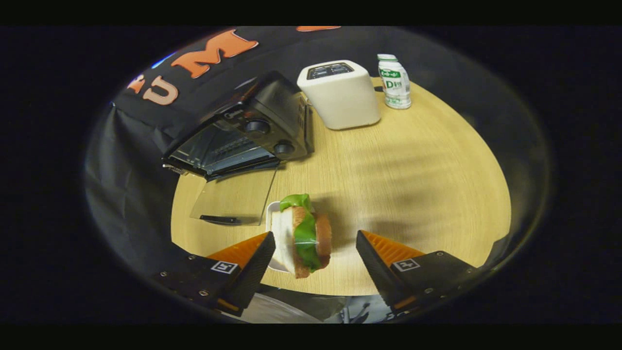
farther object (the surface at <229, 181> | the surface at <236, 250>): The surface at <229, 181>.
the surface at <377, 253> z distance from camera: 9.9 cm.
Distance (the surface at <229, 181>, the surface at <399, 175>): 42.5 cm.
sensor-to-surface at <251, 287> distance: 7.5 cm.
